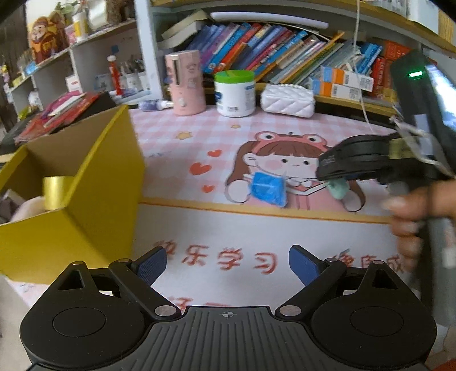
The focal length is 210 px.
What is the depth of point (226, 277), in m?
0.203
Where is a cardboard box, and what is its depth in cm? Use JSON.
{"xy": [330, 75], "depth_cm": 44.4}
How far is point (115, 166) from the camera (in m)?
0.216
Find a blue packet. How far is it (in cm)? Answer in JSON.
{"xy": [268, 188], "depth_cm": 26.4}
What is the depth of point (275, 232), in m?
0.239
